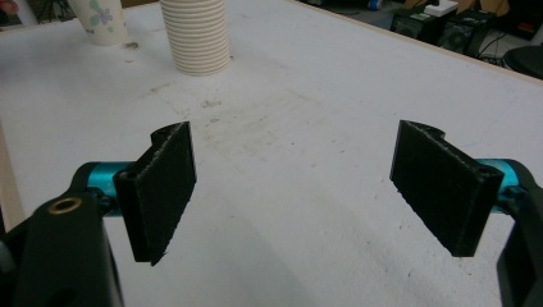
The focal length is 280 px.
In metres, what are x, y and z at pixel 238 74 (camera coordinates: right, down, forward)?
(-0.041, -0.098, 0.347)

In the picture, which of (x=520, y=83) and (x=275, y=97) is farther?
(x=520, y=83)

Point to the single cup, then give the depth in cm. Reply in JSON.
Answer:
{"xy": [99, 19], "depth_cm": 38.3}

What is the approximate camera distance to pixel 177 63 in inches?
13.53

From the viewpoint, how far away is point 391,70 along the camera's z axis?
1.176 feet

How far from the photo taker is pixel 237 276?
16.6 cm

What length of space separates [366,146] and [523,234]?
19.3 cm

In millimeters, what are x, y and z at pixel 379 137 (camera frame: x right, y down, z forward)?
(101, -15, 260)

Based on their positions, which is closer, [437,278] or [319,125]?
[437,278]

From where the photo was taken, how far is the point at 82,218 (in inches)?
2.44

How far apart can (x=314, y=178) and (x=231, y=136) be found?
0.291 ft

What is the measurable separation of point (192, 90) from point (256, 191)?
0.167 meters

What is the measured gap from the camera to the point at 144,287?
16.1 cm

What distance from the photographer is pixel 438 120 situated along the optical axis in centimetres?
28.1

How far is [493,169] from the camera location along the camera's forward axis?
0.068 m

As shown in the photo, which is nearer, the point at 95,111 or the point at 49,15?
the point at 95,111

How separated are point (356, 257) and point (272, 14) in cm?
47.5

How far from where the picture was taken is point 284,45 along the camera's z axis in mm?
414
